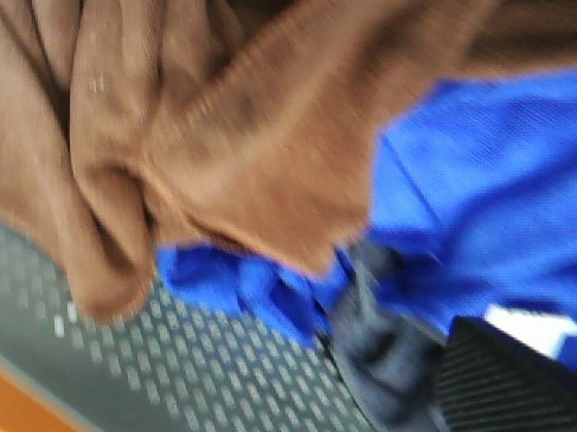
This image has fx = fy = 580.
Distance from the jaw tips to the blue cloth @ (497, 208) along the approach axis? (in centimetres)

11.7 cm or so.

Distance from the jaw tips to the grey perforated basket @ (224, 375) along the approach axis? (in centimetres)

13.6 cm or so.

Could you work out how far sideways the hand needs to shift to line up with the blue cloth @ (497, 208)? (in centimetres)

For the blue cloth @ (497, 208): 11.6 cm right.

